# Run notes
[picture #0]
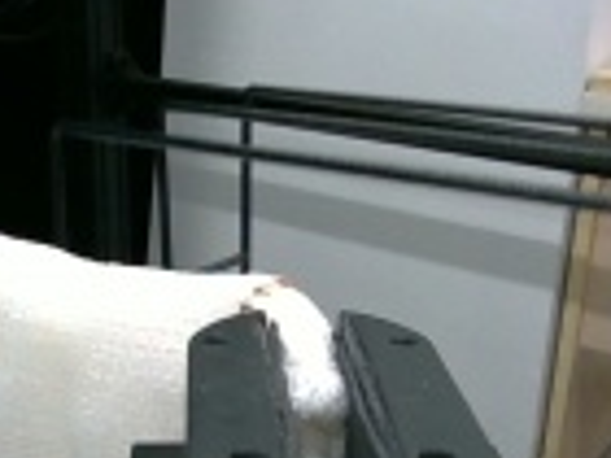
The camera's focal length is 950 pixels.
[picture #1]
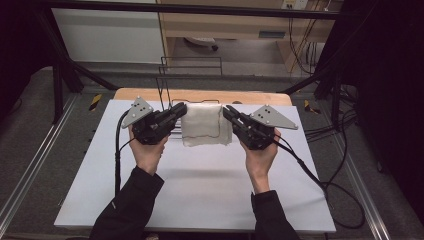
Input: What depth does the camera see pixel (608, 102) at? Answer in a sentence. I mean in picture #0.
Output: The distance from the camera to pixel (608, 102) comes out to 1.39 metres.
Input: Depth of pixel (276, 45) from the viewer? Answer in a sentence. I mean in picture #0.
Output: Pixel (276, 45) has a depth from the camera of 1.68 metres.
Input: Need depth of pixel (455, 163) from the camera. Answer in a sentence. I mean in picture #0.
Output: Pixel (455, 163) appears at a camera distance of 1.55 metres.
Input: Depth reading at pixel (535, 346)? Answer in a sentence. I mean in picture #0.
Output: Looking through the camera, pixel (535, 346) is about 1.53 metres away.
